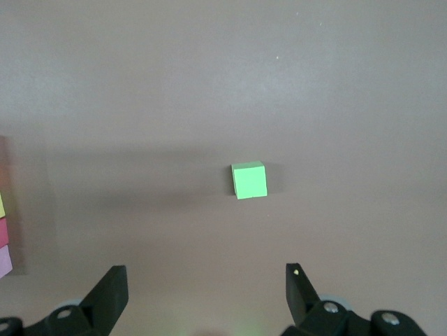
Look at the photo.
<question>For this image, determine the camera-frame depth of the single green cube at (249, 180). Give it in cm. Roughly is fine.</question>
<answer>52</answer>
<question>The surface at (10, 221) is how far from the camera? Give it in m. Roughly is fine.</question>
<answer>0.59</answer>
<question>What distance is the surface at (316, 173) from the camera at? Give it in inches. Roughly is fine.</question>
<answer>23</answer>
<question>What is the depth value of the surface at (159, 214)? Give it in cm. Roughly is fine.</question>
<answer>59</answer>
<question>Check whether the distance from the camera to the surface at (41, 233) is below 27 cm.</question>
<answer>no</answer>
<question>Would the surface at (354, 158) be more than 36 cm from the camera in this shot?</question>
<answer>yes</answer>
